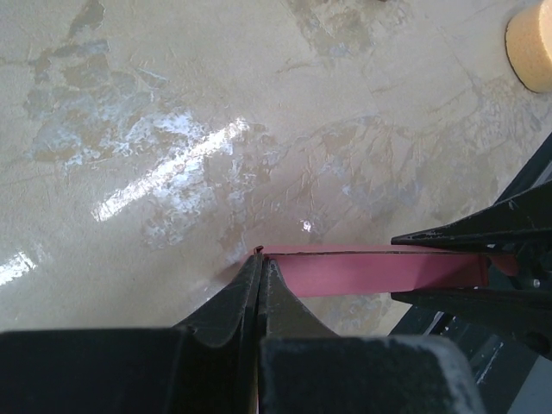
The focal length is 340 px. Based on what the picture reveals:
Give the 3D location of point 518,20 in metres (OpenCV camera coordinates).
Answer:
(0.288, -0.230, 0.404)

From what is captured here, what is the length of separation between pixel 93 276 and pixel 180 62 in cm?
15.9

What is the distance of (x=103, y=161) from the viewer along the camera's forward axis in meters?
0.215

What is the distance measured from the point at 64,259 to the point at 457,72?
409 millimetres

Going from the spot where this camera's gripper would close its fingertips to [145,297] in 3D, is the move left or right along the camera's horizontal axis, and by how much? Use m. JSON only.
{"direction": "left", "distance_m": 0.080}

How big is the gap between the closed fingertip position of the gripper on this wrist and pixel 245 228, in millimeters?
103

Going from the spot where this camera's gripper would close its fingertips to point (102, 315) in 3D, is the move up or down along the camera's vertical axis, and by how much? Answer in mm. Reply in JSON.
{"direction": "down", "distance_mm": 41}

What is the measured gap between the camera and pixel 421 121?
0.337m

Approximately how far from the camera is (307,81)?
28.6cm

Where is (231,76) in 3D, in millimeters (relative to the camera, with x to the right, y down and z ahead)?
(-39, -103, 258)

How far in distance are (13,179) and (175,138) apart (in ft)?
0.321

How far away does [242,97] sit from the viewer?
0.852 feet

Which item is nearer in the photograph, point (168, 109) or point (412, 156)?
point (168, 109)

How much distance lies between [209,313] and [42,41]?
8.80 inches

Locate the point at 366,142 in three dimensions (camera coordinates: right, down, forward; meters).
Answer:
(0.078, -0.061, 0.305)

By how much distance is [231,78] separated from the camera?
25.8 centimetres

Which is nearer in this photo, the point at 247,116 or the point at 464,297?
the point at 464,297

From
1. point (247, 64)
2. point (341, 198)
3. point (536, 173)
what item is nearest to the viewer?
point (247, 64)

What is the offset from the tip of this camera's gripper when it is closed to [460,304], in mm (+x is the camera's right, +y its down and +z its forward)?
(90, 19, 4)

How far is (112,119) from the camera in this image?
0.722ft

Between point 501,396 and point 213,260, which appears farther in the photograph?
point 501,396

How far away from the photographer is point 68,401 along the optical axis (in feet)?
0.095

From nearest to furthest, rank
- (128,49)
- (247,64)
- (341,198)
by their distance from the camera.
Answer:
(128,49) → (247,64) → (341,198)

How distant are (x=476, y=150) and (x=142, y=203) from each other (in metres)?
0.345

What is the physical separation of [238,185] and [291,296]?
0.530 feet

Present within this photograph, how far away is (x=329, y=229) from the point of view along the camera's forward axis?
279mm

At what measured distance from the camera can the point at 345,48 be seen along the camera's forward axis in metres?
0.307
